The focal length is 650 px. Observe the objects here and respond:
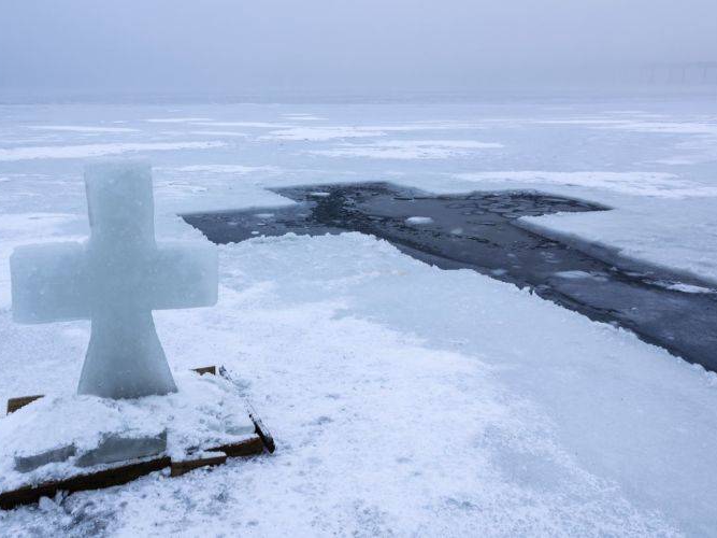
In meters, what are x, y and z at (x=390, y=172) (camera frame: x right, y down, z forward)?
(0.52, -1.57, 10.70)

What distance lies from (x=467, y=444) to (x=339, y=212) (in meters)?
5.04

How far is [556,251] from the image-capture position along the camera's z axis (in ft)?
18.8

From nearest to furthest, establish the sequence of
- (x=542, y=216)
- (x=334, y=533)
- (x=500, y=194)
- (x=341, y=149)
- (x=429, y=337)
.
(x=334, y=533), (x=429, y=337), (x=542, y=216), (x=500, y=194), (x=341, y=149)

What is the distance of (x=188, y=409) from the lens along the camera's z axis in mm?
2494

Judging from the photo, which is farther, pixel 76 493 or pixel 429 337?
pixel 429 337

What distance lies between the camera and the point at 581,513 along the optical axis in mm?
2169

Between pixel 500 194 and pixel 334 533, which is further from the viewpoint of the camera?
pixel 500 194

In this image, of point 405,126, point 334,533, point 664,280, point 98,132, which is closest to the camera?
point 334,533

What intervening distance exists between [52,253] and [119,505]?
901 mm

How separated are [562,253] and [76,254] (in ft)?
14.2

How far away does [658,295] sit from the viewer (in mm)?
4528

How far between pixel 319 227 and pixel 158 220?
68.1 inches

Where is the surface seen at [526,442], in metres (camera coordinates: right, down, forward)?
(0.65, 0.67, 2.58)

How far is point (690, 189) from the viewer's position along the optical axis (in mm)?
9164

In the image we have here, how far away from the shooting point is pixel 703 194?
881cm

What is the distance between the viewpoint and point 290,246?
565 cm

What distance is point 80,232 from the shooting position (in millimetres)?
6093

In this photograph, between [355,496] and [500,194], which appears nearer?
[355,496]

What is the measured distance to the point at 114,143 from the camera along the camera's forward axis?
15337mm

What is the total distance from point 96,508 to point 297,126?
21.0 meters

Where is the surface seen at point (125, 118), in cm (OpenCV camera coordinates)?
(-988, -636, 2711)

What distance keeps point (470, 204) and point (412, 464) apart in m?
5.81
